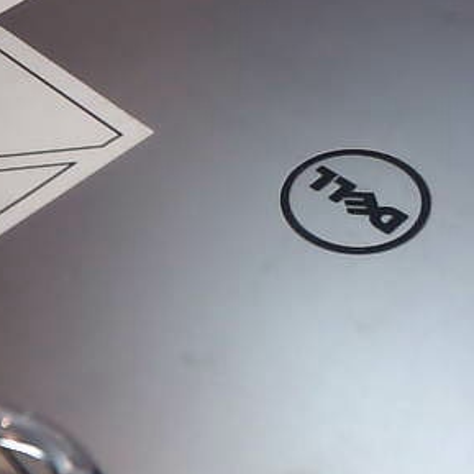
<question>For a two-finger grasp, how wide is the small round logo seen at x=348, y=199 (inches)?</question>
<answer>roughly 1.6in</answer>
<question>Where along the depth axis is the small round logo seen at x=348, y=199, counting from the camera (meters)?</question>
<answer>roughly 0.207m</answer>
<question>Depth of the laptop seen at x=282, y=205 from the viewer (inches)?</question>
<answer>roughly 8.2in</answer>
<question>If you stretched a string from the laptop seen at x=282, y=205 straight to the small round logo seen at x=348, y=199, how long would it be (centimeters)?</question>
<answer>roughly 1.8cm</answer>
